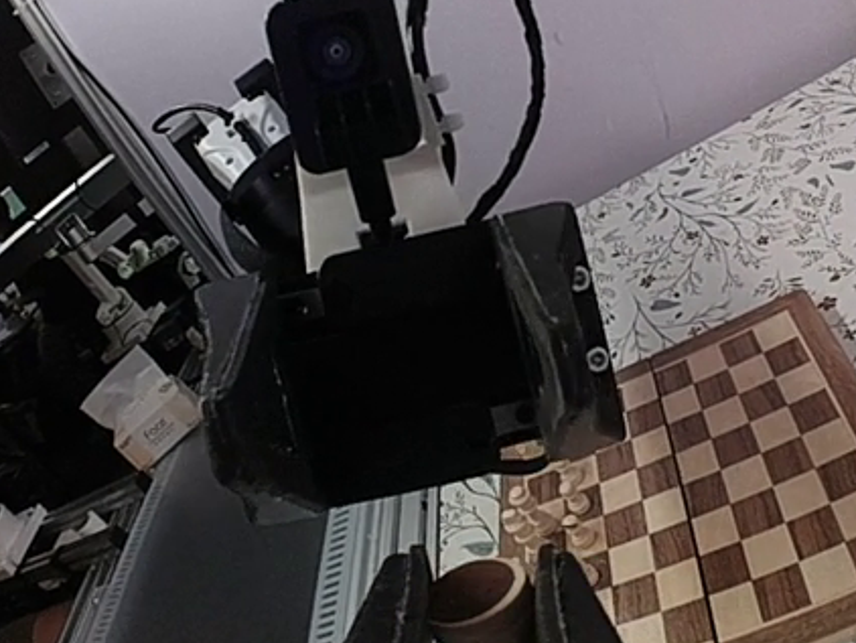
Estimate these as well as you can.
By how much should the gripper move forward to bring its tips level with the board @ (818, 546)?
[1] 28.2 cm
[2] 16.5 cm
2
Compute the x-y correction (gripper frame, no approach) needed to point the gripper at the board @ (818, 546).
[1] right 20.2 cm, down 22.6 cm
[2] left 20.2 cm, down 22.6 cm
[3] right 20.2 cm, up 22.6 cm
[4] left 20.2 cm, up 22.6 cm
1
